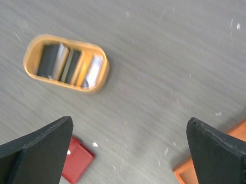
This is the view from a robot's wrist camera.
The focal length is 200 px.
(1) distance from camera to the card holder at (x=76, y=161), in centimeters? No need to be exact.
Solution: 41
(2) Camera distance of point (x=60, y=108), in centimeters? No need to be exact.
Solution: 47
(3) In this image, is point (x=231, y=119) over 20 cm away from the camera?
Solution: Yes.
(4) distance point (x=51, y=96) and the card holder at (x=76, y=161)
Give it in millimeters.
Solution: 167
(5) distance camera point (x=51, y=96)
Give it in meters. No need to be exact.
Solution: 0.48
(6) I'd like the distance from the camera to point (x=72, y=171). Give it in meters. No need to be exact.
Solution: 0.41
